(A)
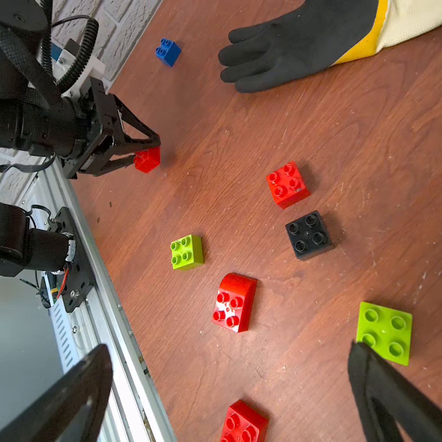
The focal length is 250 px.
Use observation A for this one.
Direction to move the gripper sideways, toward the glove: right.
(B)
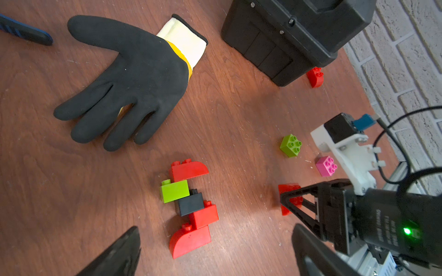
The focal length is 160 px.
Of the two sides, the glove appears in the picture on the left.
